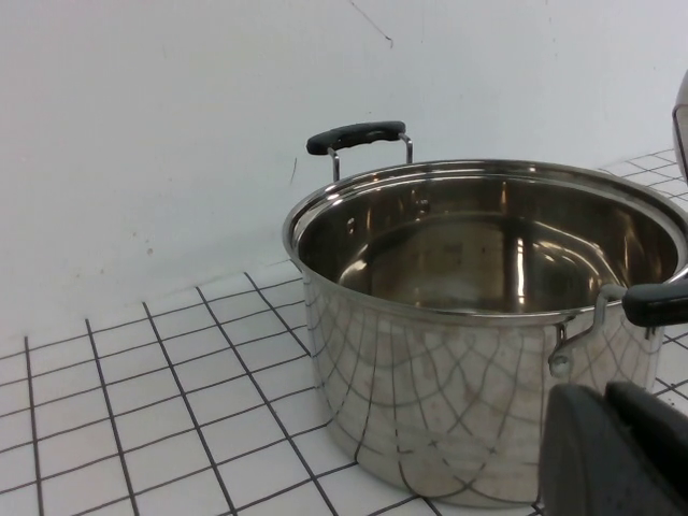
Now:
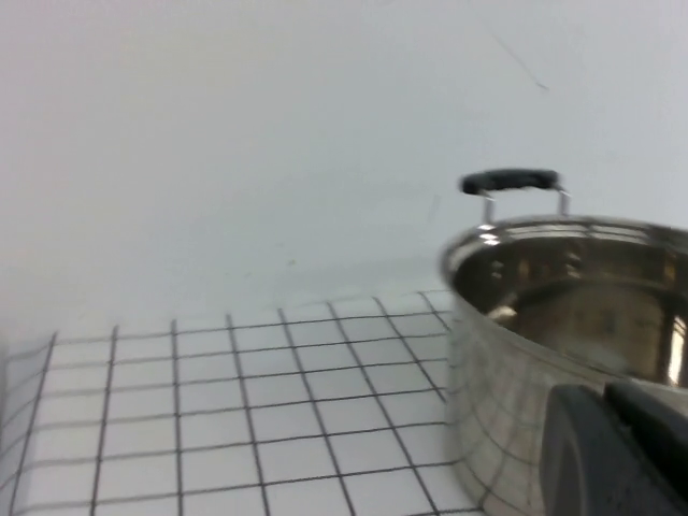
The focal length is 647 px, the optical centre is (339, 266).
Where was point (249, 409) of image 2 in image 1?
[114, 417]
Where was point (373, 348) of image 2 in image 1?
[245, 326]
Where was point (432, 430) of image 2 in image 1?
[306, 396]
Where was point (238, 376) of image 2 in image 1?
[101, 385]
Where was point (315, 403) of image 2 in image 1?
[185, 396]
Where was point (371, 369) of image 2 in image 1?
[243, 347]
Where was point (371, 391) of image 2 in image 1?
[244, 370]
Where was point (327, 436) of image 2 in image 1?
[199, 428]
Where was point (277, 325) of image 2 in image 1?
[143, 320]
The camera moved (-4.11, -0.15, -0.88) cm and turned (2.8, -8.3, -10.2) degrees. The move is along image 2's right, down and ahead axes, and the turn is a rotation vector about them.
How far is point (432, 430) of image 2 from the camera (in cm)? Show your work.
Match in image 1: (306, 396)
Lens distortion: small
With the camera's turn undone = (306, 396) rotated by (-2.8, 8.3, 10.2) degrees = (374, 430)
Disparity in x = 374 - 432 = -58 px
Pixels from centre = 374 - 339 = 35 px
Depth = (focal length * move right - pixels from centre * move ahead) / disparity = (647 * (-4.11) - 35 * (-0.88)) / (-58) = (-2659.17 - (-30.8)) / (-58) = -2628.37 / (-58) = 45.3 cm
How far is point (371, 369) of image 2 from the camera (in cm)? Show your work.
Match in image 1: (243, 347)
Lens distortion: small
With the camera's turn undone = (243, 347) rotated by (-2.8, 8.3, 10.2) degrees = (321, 368)
Disparity in x = 321 - 371 = -50 px
Pixels from centre = 321 - 339 = -18 px
Depth = (focal length * move right - pixels from centre * move ahead) / disparity = (647 * (-4.11) - (-18) * (-0.88)) / (-50) = (-2659.17 - 15.84) / (-50) = -2675.01 / (-50) = 53.5 cm
